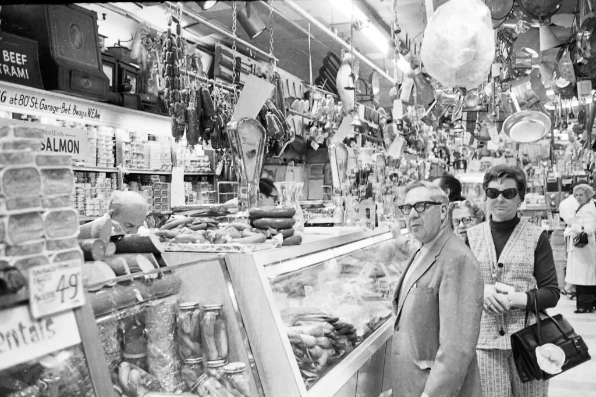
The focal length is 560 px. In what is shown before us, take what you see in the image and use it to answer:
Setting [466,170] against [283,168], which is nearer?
[283,168]

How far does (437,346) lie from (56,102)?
15.6 feet

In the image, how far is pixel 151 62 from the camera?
22.4 feet

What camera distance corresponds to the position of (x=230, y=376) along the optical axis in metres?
1.81

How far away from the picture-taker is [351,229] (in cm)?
339

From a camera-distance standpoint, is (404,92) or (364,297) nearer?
(364,297)

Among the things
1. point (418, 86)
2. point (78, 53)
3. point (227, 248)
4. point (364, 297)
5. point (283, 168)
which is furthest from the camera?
point (283, 168)

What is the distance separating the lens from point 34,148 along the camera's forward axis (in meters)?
1.02

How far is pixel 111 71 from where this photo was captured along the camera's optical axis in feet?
21.6

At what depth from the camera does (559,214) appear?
38.9 ft

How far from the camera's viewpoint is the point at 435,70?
262 centimetres

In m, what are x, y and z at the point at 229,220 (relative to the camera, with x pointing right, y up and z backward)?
(-0.34, -0.11, -2.77)

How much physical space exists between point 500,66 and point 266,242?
3344 mm

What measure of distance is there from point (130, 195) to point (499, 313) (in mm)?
2190

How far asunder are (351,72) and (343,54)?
0.35m

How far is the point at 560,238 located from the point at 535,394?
29.5 ft

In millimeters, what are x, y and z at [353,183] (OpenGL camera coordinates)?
(392, 104, -4000)

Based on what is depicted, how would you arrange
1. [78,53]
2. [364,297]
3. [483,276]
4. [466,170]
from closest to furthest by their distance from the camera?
[483,276]
[364,297]
[78,53]
[466,170]

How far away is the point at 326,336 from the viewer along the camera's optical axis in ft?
8.51

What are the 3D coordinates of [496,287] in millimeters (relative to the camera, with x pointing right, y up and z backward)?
(933, -419, -2643)

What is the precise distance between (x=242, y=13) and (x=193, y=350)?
11.7 ft

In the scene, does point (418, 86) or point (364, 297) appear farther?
point (418, 86)

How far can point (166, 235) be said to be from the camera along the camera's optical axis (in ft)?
7.55
